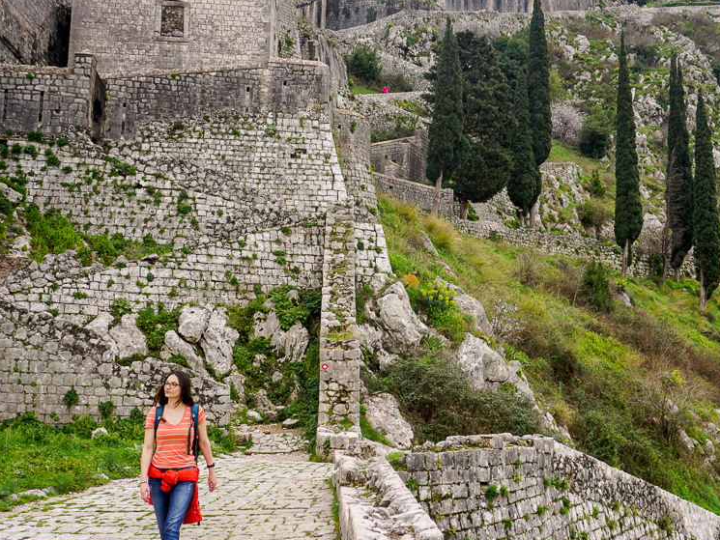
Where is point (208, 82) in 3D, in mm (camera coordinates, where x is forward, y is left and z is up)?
(18921, 4131, 5182)

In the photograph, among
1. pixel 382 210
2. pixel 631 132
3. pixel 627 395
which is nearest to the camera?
pixel 627 395

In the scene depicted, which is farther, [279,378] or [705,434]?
[705,434]

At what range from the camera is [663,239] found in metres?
33.8

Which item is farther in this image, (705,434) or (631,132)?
(631,132)

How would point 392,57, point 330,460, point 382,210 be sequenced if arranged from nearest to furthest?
point 330,460
point 382,210
point 392,57

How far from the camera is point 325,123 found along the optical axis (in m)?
18.9

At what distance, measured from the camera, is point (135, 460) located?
11.1 m

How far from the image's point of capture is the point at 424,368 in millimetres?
12875

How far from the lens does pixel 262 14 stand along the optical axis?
857 inches

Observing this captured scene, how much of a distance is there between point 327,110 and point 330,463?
1125 centimetres

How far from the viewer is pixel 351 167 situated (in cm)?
2055

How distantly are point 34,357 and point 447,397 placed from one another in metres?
7.39

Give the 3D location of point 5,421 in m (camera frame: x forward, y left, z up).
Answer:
(12.41, 6.02, -2.58)

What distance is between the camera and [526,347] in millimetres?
18825

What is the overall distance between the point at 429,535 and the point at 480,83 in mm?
33133

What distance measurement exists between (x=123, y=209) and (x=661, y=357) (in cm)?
1761

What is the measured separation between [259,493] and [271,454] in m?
3.09

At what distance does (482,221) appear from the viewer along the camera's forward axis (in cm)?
3297

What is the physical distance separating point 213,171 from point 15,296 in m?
5.69

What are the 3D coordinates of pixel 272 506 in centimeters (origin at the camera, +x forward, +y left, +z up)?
(794, 98, -270)

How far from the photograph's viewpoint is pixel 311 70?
19.2m

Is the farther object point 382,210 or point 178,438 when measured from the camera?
point 382,210
